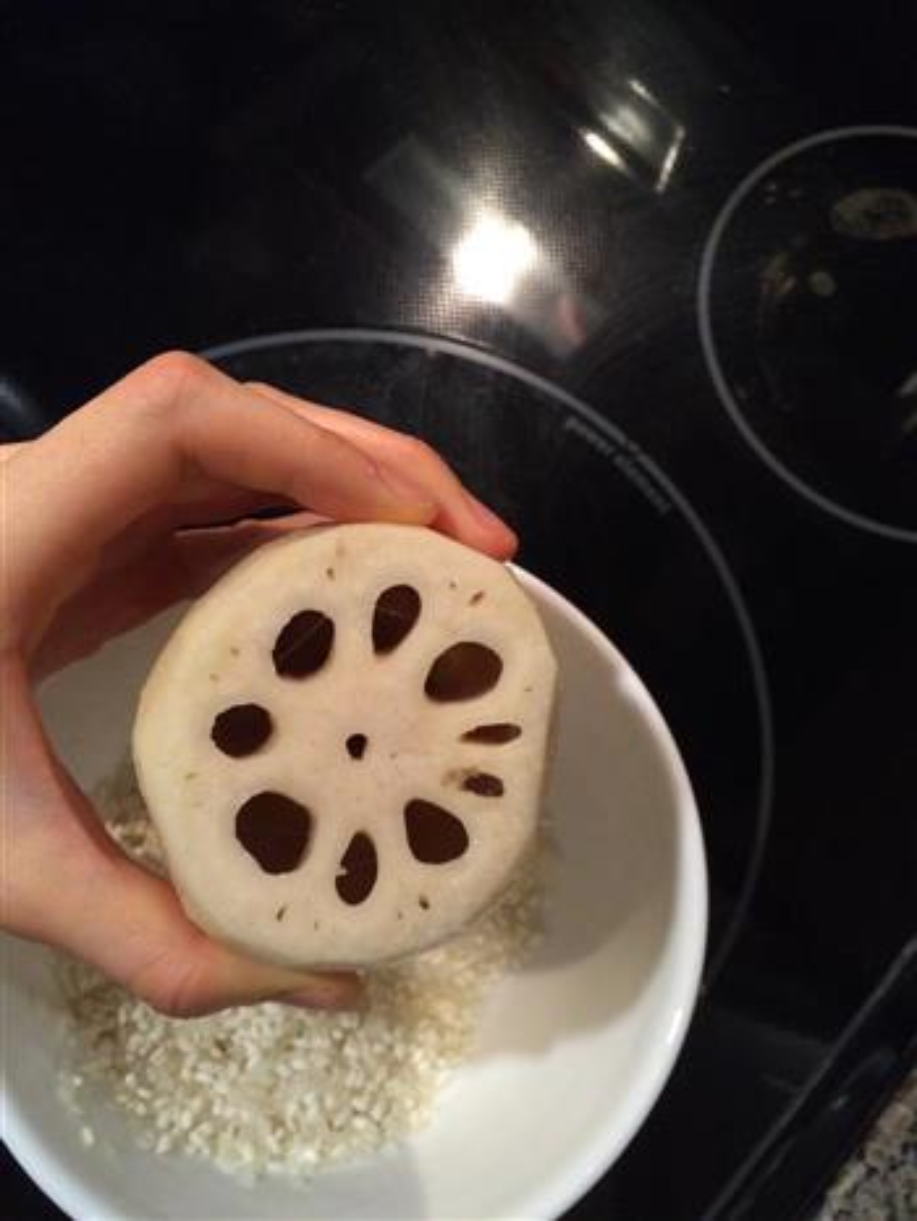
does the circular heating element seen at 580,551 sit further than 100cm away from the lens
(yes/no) no
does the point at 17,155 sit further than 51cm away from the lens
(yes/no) yes
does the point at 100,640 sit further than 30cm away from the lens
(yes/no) yes
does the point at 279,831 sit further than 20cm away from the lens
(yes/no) yes
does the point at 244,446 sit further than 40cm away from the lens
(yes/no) yes
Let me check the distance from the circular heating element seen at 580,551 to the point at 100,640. 13.9cm
